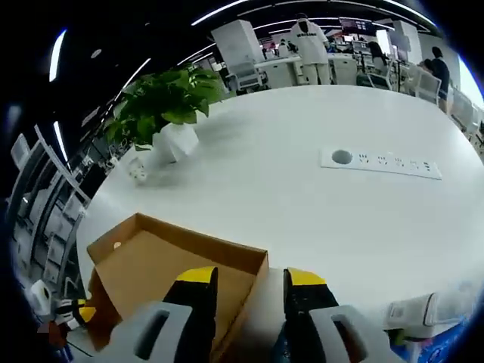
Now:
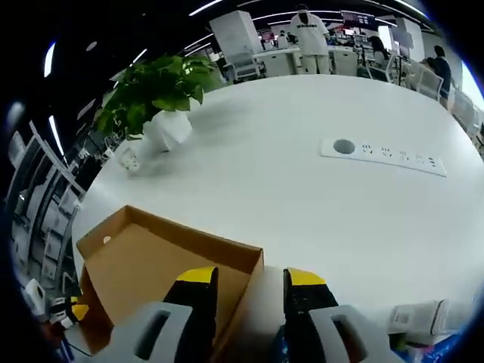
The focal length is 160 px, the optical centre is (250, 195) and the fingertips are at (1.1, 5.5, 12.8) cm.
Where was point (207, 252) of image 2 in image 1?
[222, 257]
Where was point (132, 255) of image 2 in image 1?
[143, 261]
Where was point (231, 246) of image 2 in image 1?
[239, 248]
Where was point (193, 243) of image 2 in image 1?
[209, 249]
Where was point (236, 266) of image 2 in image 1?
[242, 268]
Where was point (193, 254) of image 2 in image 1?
[203, 258]
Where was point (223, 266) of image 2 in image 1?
[230, 268]
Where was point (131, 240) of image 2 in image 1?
[142, 245]
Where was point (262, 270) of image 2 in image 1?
[267, 271]
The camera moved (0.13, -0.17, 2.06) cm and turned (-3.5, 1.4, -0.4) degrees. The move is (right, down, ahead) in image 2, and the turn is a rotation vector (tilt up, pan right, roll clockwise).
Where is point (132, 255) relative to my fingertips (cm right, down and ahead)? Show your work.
In image 1: (143, 261)
Lens distortion: too large to triangulate
Depth by eye ≈ 20.6 cm
Right of the camera ≈ -20.3 cm
Down from the camera ≈ 10.4 cm
From the fingertips = (right, down, depth) - fingertips = (-20.3, 10.4, 20.6) - (1.1, 5.5, 12.8) = (-21.4, 4.9, 7.8) cm
If I closed now, would that point be between the fingertips? no
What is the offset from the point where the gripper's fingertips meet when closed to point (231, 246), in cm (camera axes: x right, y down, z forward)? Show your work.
In image 1: (239, 248)
Lens distortion: small
With the camera's turn undone = (239, 248) rotated by (3.5, -1.4, 0.4) degrees = (235, 237)
Shift in y = 237 - 246 = -9 px, too small to triangulate
Depth by eye ≈ 15.2 cm
Right of the camera ≈ -1.9 cm
Down from the camera ≈ 5.0 cm
From the fingertips = (right, down, depth) - fingertips = (-1.9, 5.0, 15.2) - (1.1, 5.5, 12.8) = (-3.0, -0.5, 2.4) cm
If I closed now, would that point be between the fingertips? no
